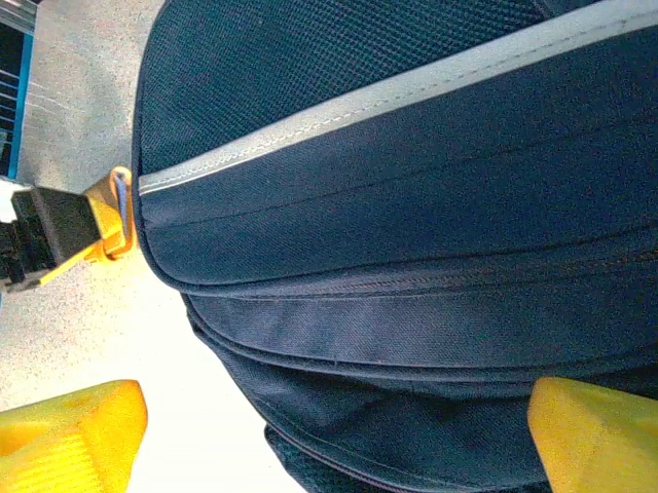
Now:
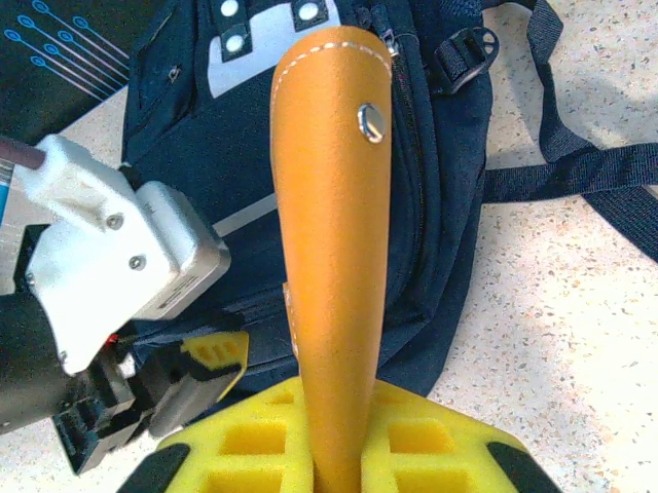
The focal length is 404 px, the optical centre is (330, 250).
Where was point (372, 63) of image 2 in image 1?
moved
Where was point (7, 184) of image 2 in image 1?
[30, 31]
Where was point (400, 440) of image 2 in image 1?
moved
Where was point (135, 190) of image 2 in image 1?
moved
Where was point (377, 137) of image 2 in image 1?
moved
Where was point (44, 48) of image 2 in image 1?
out of view
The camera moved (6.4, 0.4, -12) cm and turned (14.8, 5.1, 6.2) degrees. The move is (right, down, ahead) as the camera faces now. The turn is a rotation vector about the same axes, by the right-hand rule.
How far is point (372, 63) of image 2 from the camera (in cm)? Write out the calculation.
Match in image 1: it moved, so can't triangulate
Estimated depth ≈ 6.3 cm
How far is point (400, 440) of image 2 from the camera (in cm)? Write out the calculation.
Match in image 1: it moved, so can't triangulate
Estimated depth ≈ 7.0 cm
